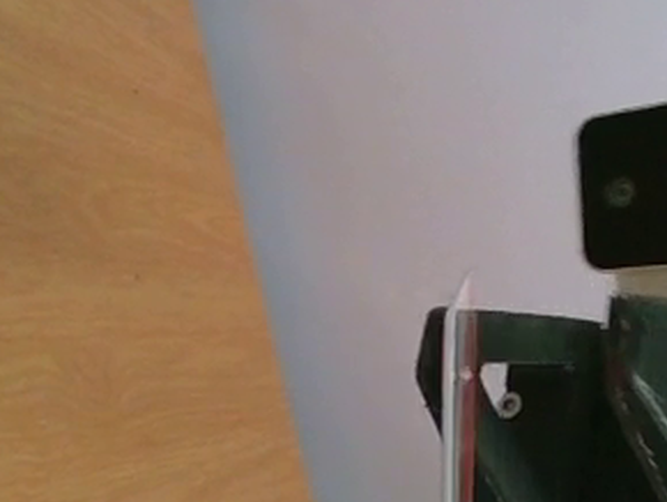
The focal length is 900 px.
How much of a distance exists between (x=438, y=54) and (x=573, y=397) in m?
0.60

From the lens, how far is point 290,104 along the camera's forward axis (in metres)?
0.81

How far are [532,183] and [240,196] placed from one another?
24.4 cm

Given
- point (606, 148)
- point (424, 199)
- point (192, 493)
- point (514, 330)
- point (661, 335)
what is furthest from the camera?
point (424, 199)

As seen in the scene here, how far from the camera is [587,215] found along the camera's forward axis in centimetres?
23.8

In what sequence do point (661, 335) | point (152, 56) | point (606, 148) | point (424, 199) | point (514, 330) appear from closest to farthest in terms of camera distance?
1. point (661, 335)
2. point (514, 330)
3. point (606, 148)
4. point (152, 56)
5. point (424, 199)

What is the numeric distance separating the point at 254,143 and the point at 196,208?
0.14 m

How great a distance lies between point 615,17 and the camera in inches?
28.25

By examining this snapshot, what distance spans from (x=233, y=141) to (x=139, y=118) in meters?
0.17

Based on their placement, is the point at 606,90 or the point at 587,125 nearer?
the point at 587,125

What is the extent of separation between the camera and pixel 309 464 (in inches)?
30.20

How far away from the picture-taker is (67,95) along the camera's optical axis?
0.58m

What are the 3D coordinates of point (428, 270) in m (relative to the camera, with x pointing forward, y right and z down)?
(0.753, 0.081, 0.017)

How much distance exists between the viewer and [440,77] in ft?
2.51

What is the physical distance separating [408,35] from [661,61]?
210 millimetres

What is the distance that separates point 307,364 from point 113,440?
28.1cm

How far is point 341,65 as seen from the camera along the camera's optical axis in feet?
2.61

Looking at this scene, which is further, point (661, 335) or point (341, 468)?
point (341, 468)

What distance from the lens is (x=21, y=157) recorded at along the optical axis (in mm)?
523

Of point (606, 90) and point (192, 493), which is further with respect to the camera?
point (606, 90)

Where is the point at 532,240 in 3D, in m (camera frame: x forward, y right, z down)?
(0.724, 0.162, -0.008)

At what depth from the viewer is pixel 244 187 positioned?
81.3 cm

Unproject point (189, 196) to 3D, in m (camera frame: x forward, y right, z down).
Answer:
(0.691, -0.104, -0.038)
